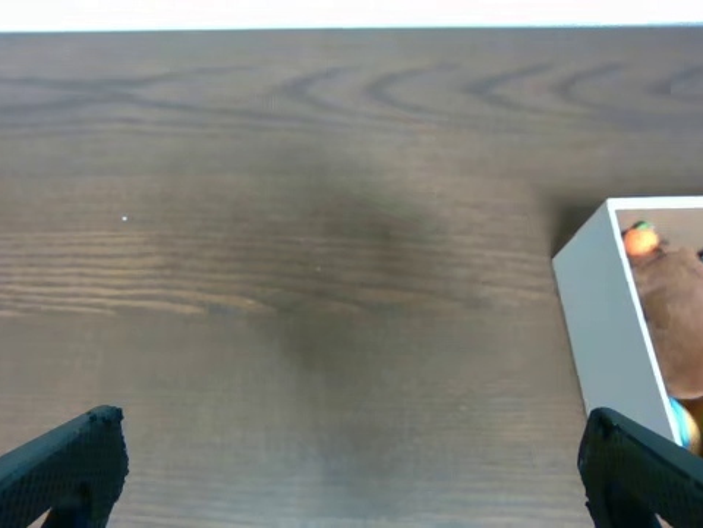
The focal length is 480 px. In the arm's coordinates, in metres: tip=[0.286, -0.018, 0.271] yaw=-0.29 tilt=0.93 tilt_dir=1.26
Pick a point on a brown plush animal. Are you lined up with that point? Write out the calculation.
Brown plush animal: at (692, 307)
Spot straight below the gripper: (336, 487)
Offset right in the image ~ 0.235 m
Offset up in the image ~ 0.105 m
Image right, in the arm's axes = (cos(yaw), sin(yaw)) = (cos(-0.29), sin(-0.29)) = (0.958, -0.286)
Image up, in the arm's axes = (-sin(yaw), cos(yaw)) = (0.286, 0.958)
Move = offset right * image right + offset up * image up = 0.235 * (0.958, -0.286) + 0.105 * (0.286, 0.958) = (0.255, 0.033) m
Target = tip + move = (0.286, -0.018) + (0.255, 0.033) = (0.541, 0.015) m
Length of the move = sqrt(0.255**2 + 0.033**2) = 0.257 m
Lined up (within 0.02 m)? 0.257 >= 0.02, so no
